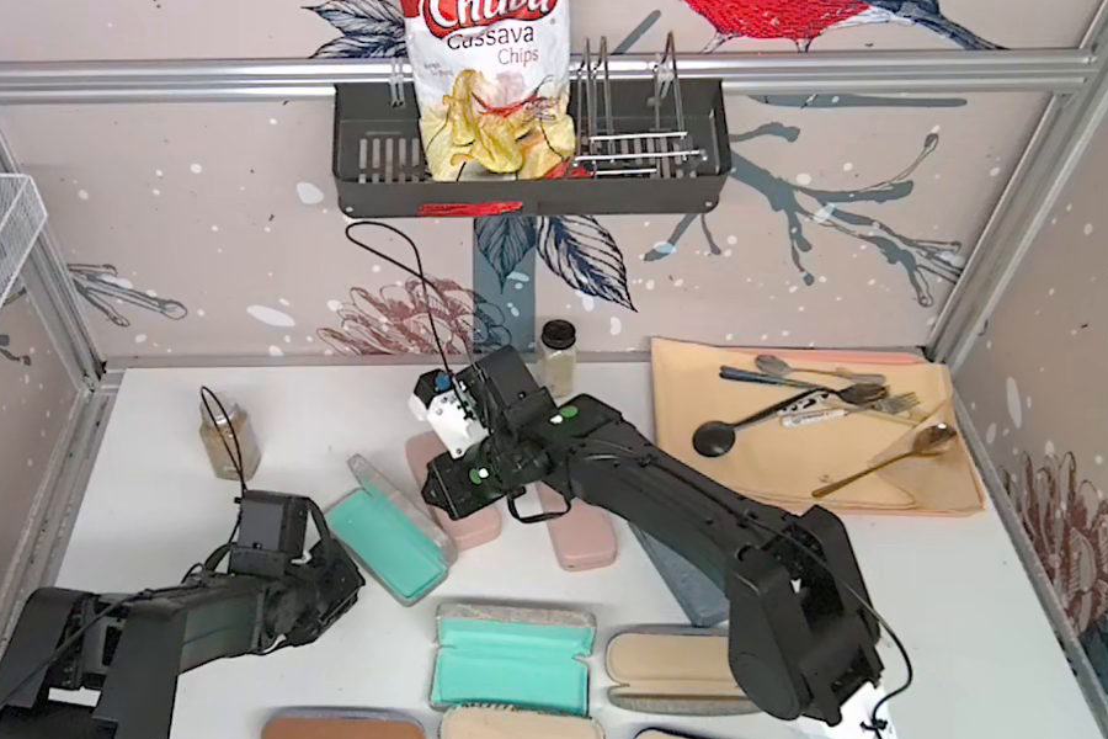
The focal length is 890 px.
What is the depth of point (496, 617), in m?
0.893
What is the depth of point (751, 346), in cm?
123.3
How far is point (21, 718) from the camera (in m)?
0.498
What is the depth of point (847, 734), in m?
0.622
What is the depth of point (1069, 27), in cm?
94.5
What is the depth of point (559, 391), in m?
1.181
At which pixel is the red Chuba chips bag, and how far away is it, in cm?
(488, 5), 83.0 cm
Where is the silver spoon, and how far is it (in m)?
(766, 363), 1.209 m
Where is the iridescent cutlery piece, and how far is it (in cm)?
(765, 378), 120.4 cm
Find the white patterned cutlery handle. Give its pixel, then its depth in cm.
(814, 408), 115.9 cm
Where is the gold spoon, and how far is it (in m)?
(937, 436), 1.112 m
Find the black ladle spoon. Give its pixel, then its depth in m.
(713, 437), 1.140 m
